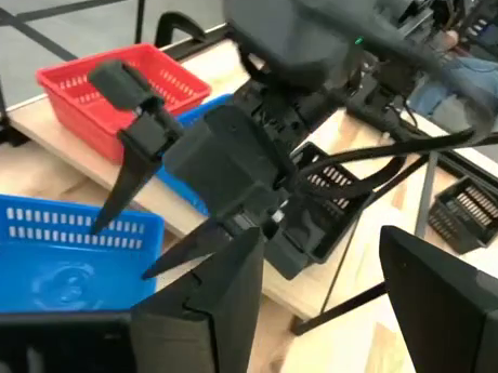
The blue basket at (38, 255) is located 35 cm from the end effector's fingertips.
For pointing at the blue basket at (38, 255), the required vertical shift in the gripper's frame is down.
